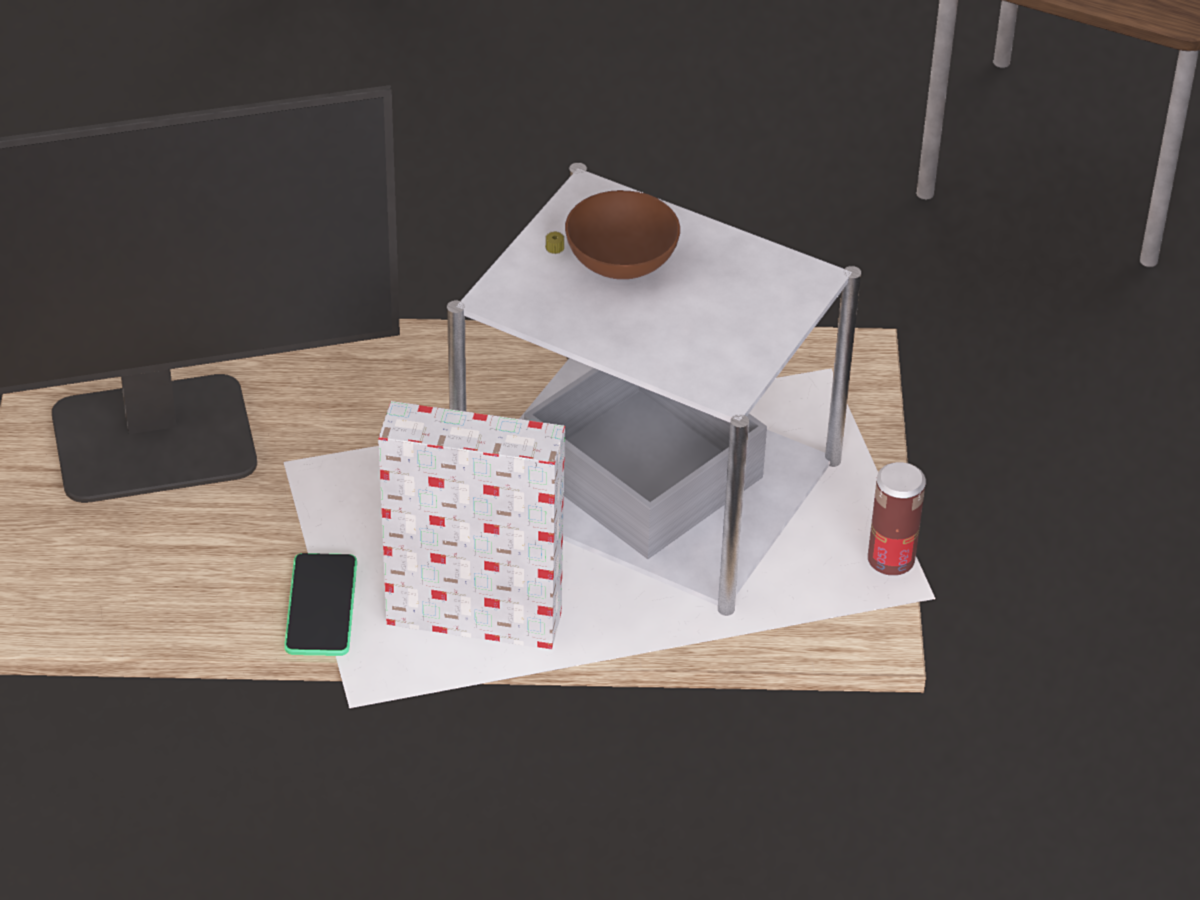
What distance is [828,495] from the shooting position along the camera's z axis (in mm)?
3586

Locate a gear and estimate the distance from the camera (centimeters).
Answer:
(554,242), 342.0 centimeters

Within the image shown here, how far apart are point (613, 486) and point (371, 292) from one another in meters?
0.35

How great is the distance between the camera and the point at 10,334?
11.345 feet

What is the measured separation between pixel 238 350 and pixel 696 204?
1690 millimetres

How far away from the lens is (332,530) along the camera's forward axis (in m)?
3.53

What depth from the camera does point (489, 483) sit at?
324.8cm

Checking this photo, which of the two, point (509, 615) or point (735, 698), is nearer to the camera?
point (509, 615)

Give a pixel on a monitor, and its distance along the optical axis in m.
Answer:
(189, 273), 3.457 m

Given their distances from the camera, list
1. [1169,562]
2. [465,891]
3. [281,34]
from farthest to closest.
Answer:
[281,34], [1169,562], [465,891]

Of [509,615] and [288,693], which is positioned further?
[288,693]

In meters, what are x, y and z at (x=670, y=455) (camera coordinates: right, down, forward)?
(0.081, 0.006, 3.611)

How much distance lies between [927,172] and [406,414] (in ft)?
6.66

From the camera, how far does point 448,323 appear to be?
11.081 feet

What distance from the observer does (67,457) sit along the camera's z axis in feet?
11.78

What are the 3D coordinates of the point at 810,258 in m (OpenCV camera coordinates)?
(0.229, -0.208, 3.432)

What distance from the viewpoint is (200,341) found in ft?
11.59

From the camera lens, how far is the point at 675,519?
11.473 feet

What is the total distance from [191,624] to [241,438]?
27.8 cm
